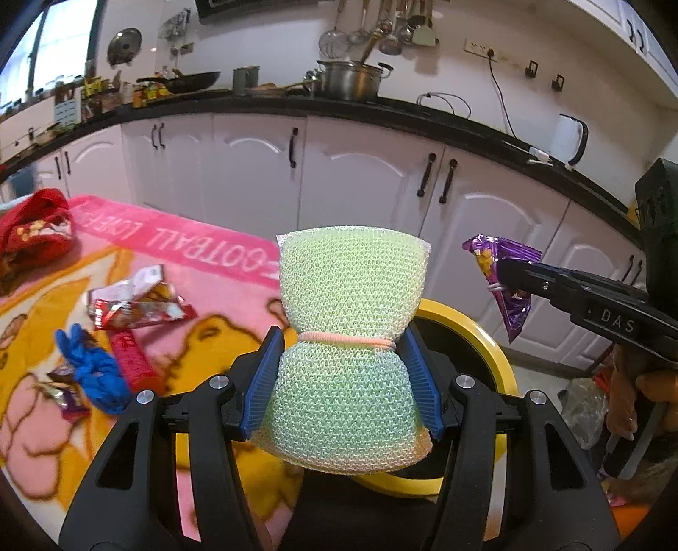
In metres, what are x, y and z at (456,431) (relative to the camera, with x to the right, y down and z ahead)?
(0.036, 0.049, 0.062)

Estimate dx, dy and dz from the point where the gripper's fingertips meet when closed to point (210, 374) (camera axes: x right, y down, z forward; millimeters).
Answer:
(-108, 54, 59)

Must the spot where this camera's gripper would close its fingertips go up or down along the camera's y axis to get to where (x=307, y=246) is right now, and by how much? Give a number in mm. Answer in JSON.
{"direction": "up", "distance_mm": 46}

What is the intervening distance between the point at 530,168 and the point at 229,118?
3.044 ft

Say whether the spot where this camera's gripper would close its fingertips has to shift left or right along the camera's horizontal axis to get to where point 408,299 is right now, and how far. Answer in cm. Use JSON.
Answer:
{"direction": "right", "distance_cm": 3.1}

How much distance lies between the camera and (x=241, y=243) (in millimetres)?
347

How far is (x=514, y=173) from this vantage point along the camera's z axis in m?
0.527

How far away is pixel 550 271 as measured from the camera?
12.3 centimetres

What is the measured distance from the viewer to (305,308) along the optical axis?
112 millimetres

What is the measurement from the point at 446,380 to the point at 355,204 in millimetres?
718

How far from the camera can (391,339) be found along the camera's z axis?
0.346 feet

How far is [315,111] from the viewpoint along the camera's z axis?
62.5cm

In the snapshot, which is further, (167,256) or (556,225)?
(556,225)

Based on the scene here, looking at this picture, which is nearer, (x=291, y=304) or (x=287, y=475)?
(x=291, y=304)

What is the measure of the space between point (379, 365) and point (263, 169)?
33.07 inches

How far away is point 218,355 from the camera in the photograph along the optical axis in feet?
0.674

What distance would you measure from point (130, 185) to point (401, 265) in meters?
1.719

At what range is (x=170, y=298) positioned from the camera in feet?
0.729

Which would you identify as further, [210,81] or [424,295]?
[210,81]

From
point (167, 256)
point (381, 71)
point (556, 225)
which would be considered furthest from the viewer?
point (381, 71)

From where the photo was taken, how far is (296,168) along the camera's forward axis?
2.495 ft

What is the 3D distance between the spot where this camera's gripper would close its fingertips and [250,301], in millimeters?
163

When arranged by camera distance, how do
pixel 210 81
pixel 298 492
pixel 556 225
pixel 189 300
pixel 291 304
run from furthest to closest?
pixel 210 81 → pixel 556 225 → pixel 189 300 → pixel 298 492 → pixel 291 304

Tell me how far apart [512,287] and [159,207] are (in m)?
1.531

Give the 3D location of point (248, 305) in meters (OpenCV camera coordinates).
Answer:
(-0.095, 0.037, 0.259)

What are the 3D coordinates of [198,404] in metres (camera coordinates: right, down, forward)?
(-0.042, 0.040, 0.062)

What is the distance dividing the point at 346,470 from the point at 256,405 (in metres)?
0.043
